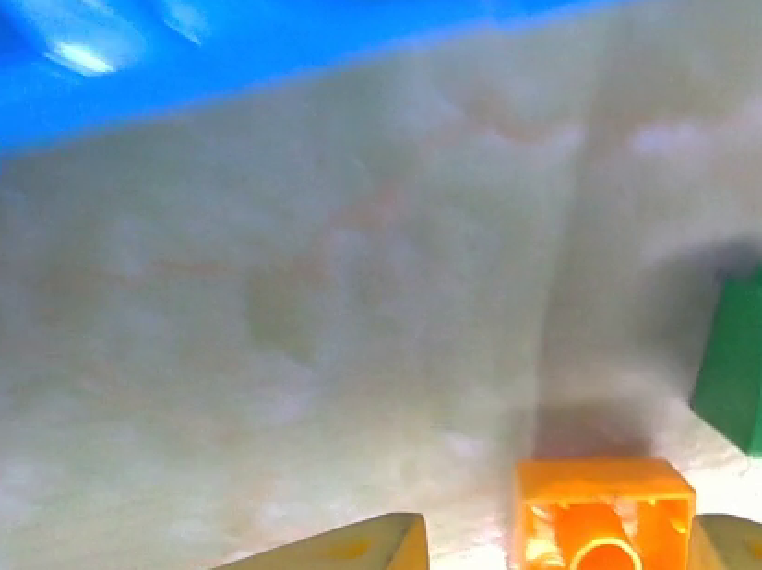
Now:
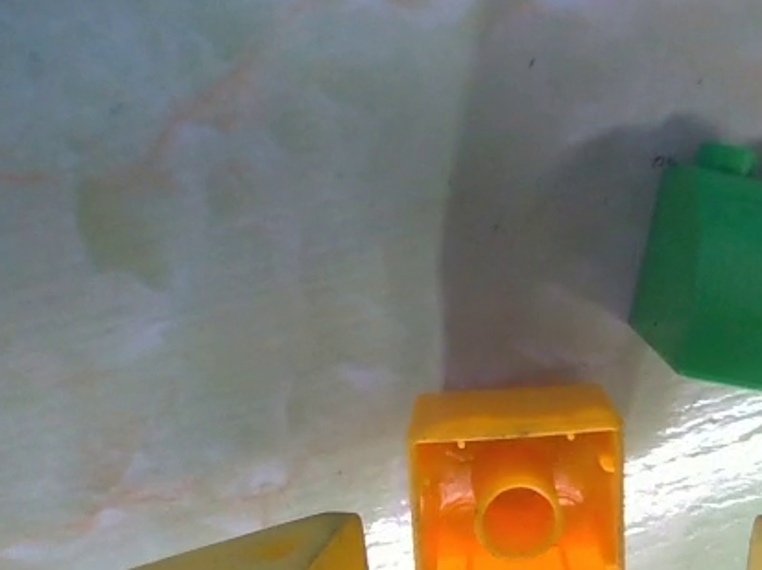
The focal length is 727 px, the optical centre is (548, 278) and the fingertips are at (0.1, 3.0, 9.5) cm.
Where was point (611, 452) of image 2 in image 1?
[684, 516]
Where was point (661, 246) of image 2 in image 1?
[722, 345]
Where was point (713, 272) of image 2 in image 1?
out of view
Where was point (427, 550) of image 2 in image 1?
out of view
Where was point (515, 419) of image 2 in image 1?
[603, 487]
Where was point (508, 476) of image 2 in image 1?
[599, 533]
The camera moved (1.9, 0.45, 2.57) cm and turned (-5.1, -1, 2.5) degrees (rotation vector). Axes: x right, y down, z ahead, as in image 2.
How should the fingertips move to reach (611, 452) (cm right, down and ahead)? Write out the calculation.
Same point in image 1: (684, 516)
Lens distortion: small
With the camera's turn undone = (684, 516) rotated by (5.1, 1, -2.5) degrees = (702, 441)
Shift in x = 702 - 611 = 91 px
Pixels from centre = 702 - 548 = 154 px
Depth = (focal length * move right - pixels from centre * move ahead) / shift = (727 * 1.9 - 154 * 2.57) / 91 = (1381.3 - 395.78) / 91 = 985.52 / 91 = 10.8 cm
Right of the camera = (x - centre x) * depth / focal length = (611 - 548) * 10.8 / 727 = 0.9 cm
Down from the camera = (y - centre y) * depth / focal length = (452 - 278) * 10.8 / 727 = 2.6 cm
From the fingertips = (right, down, depth) - fingertips = (0.9, 2.6, 10.8) - (0.1, 3.0, 9.5) = (0.8, -0.4, 1.3) cm
Between the fingers? maybe
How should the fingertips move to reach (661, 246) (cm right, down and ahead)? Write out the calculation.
Same point in image 1: (722, 345)
Lens distortion: small
With the camera's turn undone = (722, 345) rotated by (5.1, 1, -2.5) degrees = (736, 272)
Shift in x = 736 - 661 = 75 px
Pixels from centre = 736 - 548 = 188 px
Depth = (focal length * move right - pixels from centre * move ahead) / shift = (727 * 1.9 - 188 * 2.57) / 75 = (1381.3 - 483.16) / 75 = 898.14 / 75 = 12.0 cm
Right of the camera = (x - centre x) * depth / focal length = (661 - 548) * 12.0 / 727 = 1.9 cm
Down from the camera = (y - centre y) * depth / focal length = (246 - 278) * 12.0 / 727 = -0.5 cm
From the fingertips = (right, down, depth) - fingertips = (1.9, -0.5, 12.0) - (0.1, 3.0, 9.5) = (1.8, -3.5, 2.5) cm
Between the fingers? no
